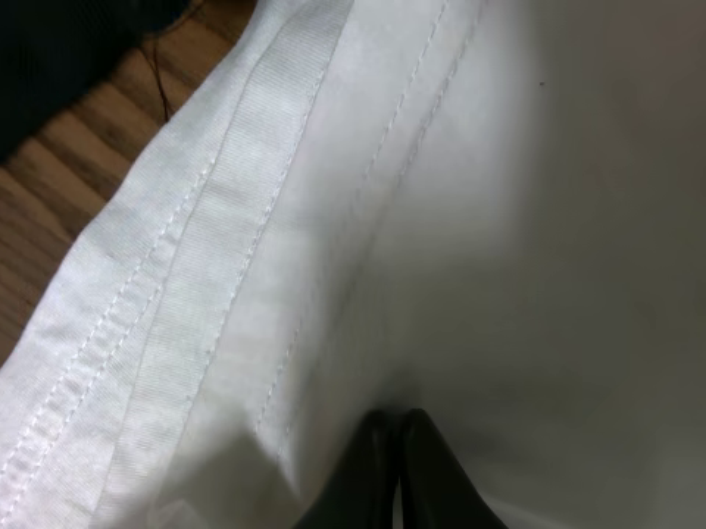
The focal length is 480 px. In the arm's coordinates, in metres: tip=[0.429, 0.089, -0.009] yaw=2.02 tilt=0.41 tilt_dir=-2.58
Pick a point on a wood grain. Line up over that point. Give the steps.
Wood grain: pixel (0, 237)
Spot straight below the gripper: (393, 431)
Error right in the image ≈ -0.083 m
Error up in the image ≈ 0.038 m
Image right, in the arm's axes = (cos(yaw), sin(yaw)) = (cos(2.02), sin(2.02)) = (-0.434, 0.901)
Image up, in the arm's axes = (-sin(yaw), cos(yaw)) = (-0.901, -0.434)
Move = error right * image right + error up * image up = -0.083 * (-0.434, 0.901) + 0.038 * (-0.901, -0.434) = (0.002, -0.091) m
Target = tip + move = (0.429, 0.089) + (0.002, -0.091) = (0.431, -0.002) m
Length of the move = sqrt(0.002^2 + (-0.091)^2) = 0.091 m
Lined up to begin with (within 0.02 m)? 0.091 >= 0.02, so no
